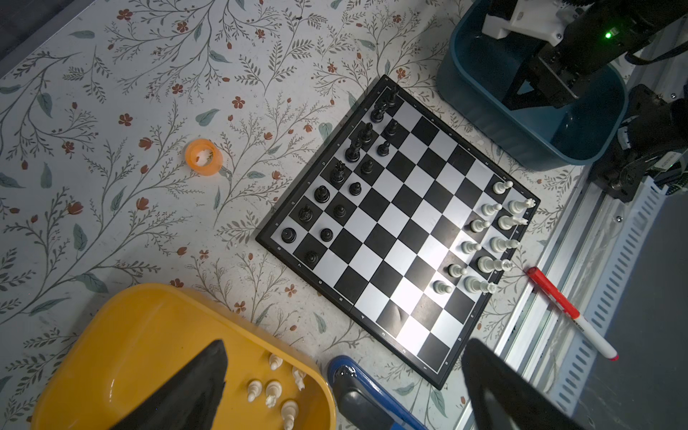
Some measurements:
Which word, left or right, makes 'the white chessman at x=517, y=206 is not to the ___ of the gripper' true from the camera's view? left
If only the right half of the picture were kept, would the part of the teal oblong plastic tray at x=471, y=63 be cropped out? no
